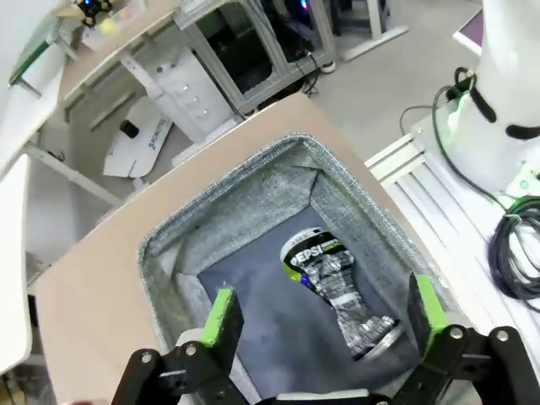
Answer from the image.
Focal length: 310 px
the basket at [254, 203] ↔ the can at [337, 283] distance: 13 centimeters
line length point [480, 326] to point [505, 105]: 29 centimeters
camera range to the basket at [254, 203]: 34 centimeters
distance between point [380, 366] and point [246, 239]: 19 centimeters
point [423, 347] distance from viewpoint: 10 centimeters
